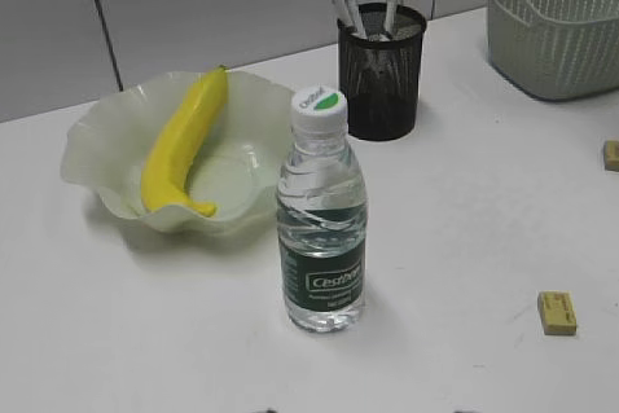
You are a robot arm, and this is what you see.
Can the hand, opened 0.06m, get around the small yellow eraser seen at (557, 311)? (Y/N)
Y
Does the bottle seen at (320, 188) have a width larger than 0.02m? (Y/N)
Y
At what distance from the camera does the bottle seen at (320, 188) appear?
It's 0.370m away.
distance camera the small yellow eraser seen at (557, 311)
Its depth is about 0.461m.
